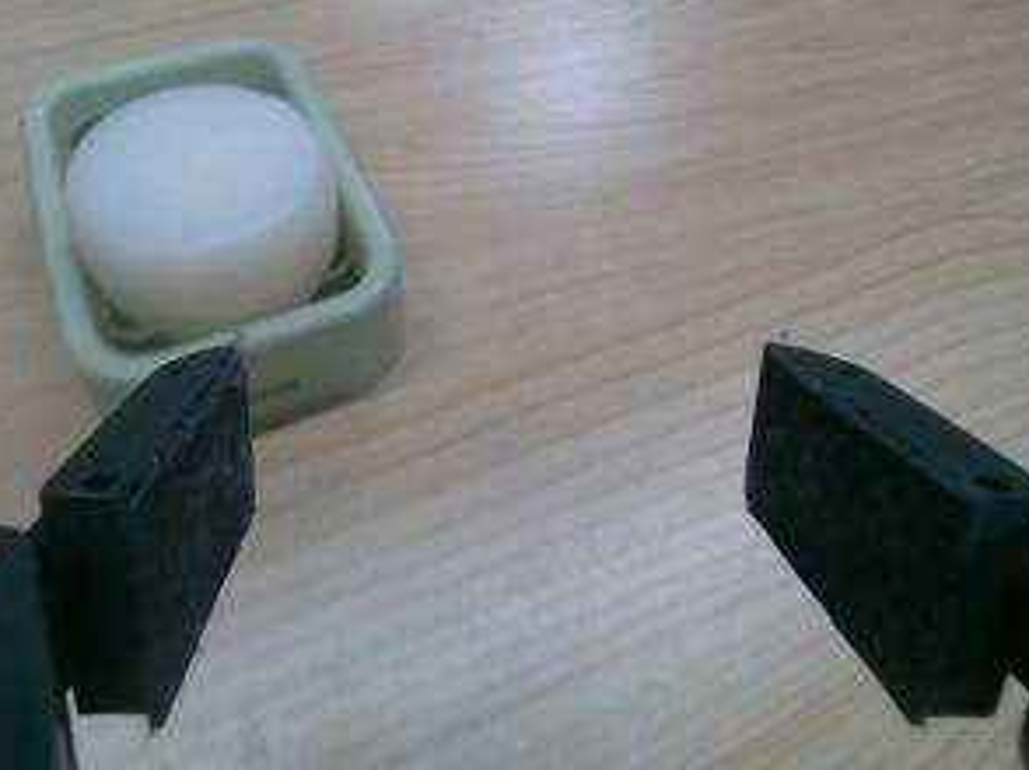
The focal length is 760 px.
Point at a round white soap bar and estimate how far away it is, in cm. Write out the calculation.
Location: (201, 201)
Opposite edges: (73, 246), (331, 168)
Apparent span = sqrt((331 - 73)^2 + (246 - 168)^2) = 270 px
Real span: about 6.4 cm
Distance = focal length * real span / apparent span = 760 * 6.4 / 270 = 18.0 cm
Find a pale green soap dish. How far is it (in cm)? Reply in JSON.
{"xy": [351, 330], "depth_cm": 18.6}
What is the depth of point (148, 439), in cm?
7.5
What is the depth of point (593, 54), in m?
0.297
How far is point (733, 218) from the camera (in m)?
0.248
